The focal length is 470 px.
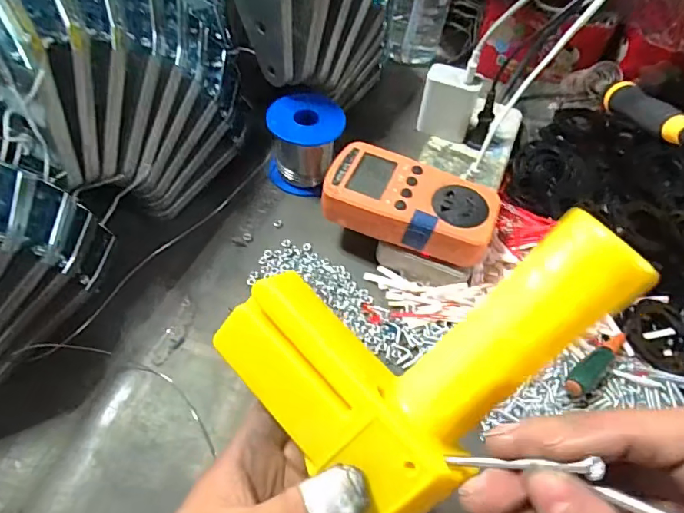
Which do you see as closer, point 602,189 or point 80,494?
point 80,494

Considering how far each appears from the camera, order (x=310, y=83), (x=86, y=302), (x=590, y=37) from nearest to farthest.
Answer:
1. (x=86, y=302)
2. (x=310, y=83)
3. (x=590, y=37)

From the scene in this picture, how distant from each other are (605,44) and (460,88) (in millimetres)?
254

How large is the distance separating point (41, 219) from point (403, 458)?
0.25 m

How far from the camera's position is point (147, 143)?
1.152 feet

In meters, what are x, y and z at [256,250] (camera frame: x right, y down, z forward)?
(-0.072, -0.005, 0.392)

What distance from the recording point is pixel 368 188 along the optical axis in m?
0.35

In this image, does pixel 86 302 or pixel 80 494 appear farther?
pixel 86 302

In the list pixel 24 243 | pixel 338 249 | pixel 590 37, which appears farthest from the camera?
pixel 590 37

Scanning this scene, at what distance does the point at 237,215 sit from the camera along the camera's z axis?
41.7 cm

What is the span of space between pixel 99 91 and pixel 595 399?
39.0 centimetres

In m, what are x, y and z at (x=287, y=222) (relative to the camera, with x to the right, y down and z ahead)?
(-0.049, -0.030, 0.415)

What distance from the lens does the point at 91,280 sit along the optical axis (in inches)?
13.36

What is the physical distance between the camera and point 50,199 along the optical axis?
0.958ft

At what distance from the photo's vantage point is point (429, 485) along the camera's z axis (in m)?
0.17

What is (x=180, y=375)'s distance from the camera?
1.052 ft

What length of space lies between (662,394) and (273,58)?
401mm

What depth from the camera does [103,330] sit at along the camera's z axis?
339 mm

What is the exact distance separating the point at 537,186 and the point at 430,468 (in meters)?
0.33

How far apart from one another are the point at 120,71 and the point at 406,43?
0.42 metres

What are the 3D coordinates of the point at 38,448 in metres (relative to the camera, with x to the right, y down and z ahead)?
(-0.186, 0.118, 0.288)

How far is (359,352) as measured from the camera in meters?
0.20
